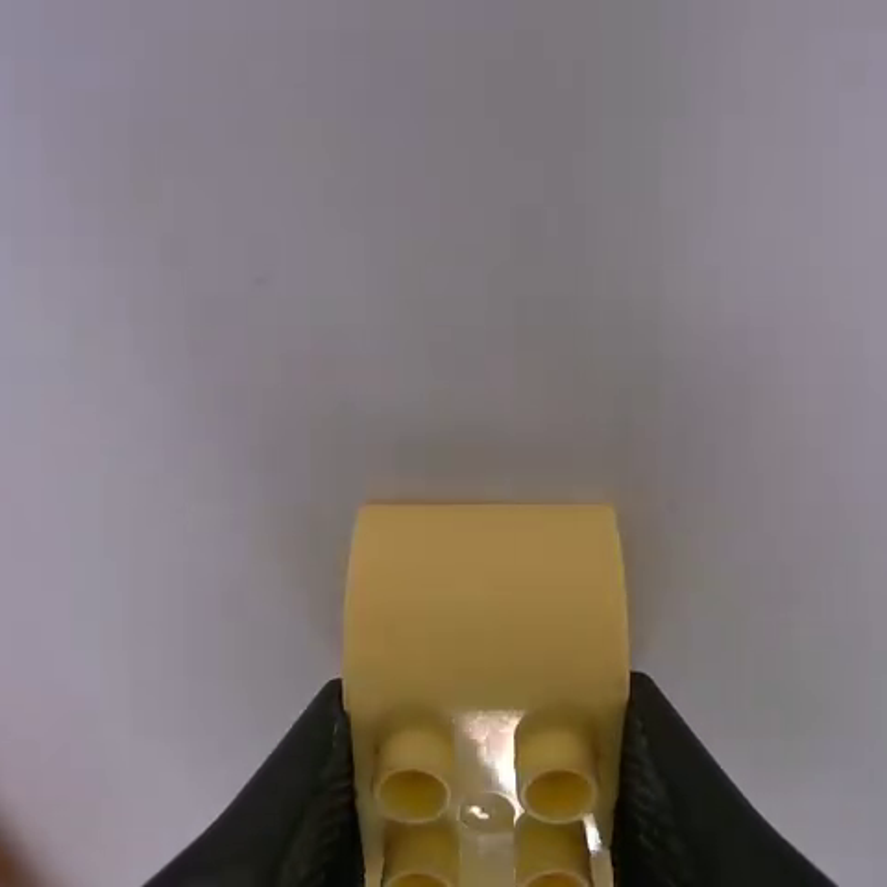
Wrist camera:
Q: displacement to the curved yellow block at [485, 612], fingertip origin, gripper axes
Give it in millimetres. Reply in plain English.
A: The fingertips will meet the curved yellow block at [485, 612] after a gripper-frame move of 1 mm left, 22 mm up and 5 mm back.
